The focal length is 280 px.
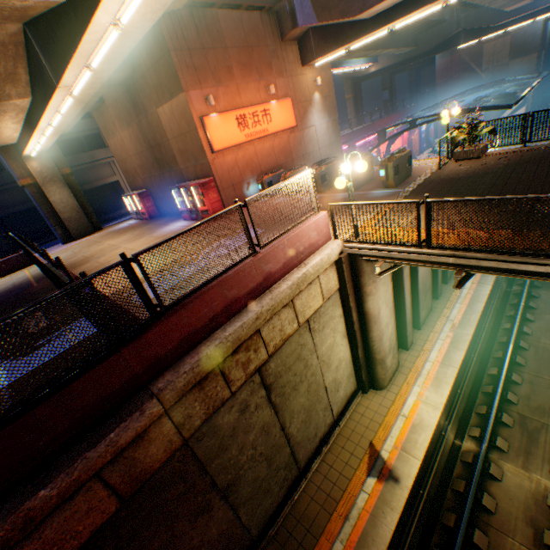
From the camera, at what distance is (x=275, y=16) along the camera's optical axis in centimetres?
1527

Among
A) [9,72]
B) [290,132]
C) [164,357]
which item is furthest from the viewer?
[290,132]

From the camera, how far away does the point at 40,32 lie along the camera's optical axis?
7438 mm

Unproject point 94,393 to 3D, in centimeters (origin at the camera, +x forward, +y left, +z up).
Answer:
(423, 277, -182)

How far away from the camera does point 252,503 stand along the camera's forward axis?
23.2 feet

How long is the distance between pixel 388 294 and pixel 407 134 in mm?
39708

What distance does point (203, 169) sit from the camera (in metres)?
14.4

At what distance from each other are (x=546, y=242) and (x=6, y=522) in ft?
29.8

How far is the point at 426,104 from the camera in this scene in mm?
43281

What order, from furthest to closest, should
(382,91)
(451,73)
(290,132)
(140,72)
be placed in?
1. (382,91)
2. (451,73)
3. (290,132)
4. (140,72)

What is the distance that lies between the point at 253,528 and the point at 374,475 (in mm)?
3712

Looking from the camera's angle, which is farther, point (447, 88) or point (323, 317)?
point (447, 88)

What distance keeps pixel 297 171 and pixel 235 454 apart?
42.8ft

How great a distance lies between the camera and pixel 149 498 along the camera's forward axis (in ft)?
16.3

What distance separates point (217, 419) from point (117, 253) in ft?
37.9

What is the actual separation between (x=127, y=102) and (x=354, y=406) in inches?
775

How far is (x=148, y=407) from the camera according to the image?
4.48 meters

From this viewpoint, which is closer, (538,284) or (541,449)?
(541,449)

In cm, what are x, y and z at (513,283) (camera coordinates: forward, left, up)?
(1530, -1327, -45)

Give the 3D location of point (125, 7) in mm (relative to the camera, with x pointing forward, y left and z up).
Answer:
(5469, 2965, 5323)

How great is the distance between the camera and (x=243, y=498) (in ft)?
22.3

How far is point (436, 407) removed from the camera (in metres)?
9.38

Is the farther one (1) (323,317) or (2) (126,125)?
(2) (126,125)
